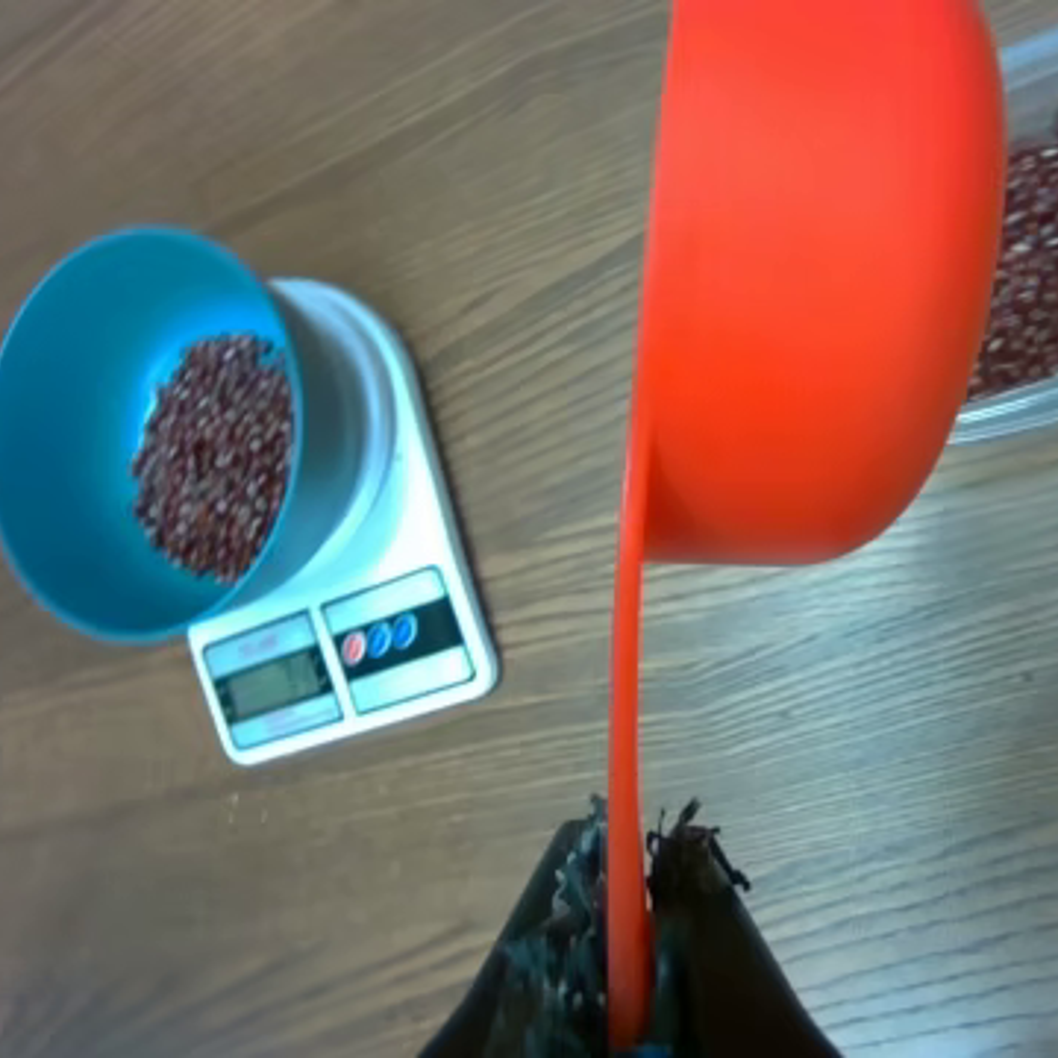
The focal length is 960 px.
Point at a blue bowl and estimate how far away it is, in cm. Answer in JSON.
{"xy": [148, 292], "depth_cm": 42.2}
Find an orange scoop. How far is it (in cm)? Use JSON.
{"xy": [827, 142], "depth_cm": 8.5}
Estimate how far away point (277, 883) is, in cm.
47.7
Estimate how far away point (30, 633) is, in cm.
53.4
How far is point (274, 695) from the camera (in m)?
0.46
